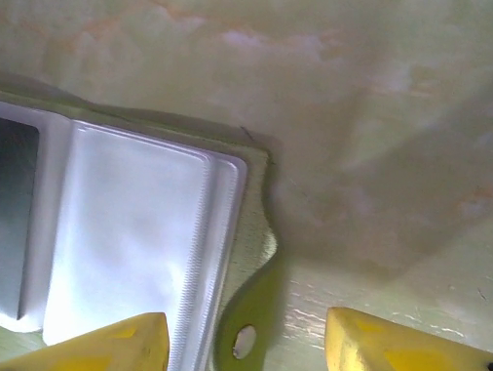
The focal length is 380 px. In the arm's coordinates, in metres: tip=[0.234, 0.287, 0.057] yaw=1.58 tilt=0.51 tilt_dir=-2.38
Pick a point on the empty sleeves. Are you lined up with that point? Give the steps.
Empty sleeves: at (134, 238)
Where the gripper would land: (290, 273)
Error right in the picture ≈ -0.057 m
Error up in the picture ≈ 0.013 m
Picture right, in the arm's axes = (cos(yaw), sin(yaw)) = (cos(1.58), sin(1.58)) = (-0.009, 1.000)
Picture up, in the arm's axes = (-sin(yaw), cos(yaw)) = (-1.000, -0.009)
Move = error right × picture right + error up × picture up = -0.057 × (-0.009, 1.000) + 0.013 × (-1.000, -0.009) = (-0.012, -0.057) m
Target = tip + move = (0.234, 0.287) + (-0.012, -0.057) = (0.222, 0.230) m
Length of the move = √((-0.012)² + (-0.057)²) = 0.058 m
Lined up (within 0.02 m)? 0.058 ≥ 0.02, so no
